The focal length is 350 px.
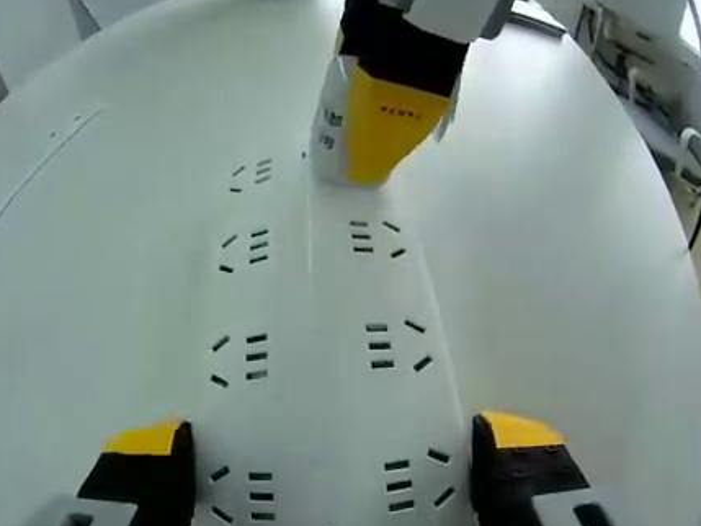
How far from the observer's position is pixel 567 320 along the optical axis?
145 mm

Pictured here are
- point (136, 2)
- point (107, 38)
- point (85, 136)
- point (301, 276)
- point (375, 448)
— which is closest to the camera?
point (375, 448)

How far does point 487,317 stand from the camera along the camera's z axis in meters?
0.147

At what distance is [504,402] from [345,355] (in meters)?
0.075

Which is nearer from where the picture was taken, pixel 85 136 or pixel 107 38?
pixel 85 136

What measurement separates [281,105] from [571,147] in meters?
0.237

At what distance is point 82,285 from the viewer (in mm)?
152

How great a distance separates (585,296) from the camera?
15.2cm

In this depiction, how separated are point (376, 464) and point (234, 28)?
53.2 cm

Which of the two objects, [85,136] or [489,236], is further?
[85,136]

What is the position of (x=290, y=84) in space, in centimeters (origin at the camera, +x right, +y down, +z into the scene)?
(-5.1, -15.7, 27.0)

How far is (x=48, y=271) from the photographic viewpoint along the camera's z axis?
0.512 ft

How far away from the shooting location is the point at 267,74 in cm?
28.5

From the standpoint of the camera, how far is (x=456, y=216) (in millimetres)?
181

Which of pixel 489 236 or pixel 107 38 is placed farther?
pixel 107 38

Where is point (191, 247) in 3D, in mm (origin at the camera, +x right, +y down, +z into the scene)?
(-83, -8, 167)

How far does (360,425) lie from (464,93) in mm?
280

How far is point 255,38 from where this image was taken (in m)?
0.360

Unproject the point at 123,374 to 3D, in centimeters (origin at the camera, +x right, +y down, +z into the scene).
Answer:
(-10.2, 5.1, 12.6)

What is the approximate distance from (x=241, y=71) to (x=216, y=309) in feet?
0.930

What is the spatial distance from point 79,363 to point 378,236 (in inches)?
6.13

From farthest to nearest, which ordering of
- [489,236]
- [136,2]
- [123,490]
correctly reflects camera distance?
[136,2] → [489,236] → [123,490]

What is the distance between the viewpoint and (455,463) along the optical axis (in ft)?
0.290
